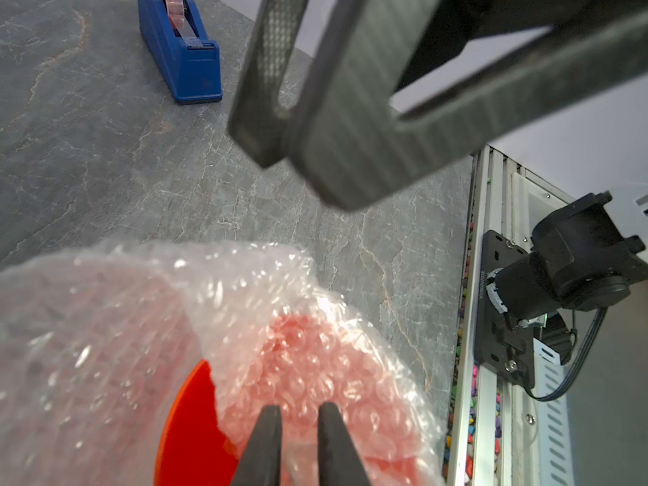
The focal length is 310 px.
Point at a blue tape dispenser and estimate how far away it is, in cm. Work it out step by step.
Location: (170, 24)
Edges: (151, 51), (203, 25)
Apparent size = sqrt((203 - 151)^2 + (51 - 25)^2) = 58 px
Physical size: about 7.4 cm
Depth = focal length * physical size / apparent size = 310 * 7.4 / 58 = 39.6 cm
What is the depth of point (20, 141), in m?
0.30
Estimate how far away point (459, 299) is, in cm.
37.6
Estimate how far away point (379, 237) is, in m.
0.39
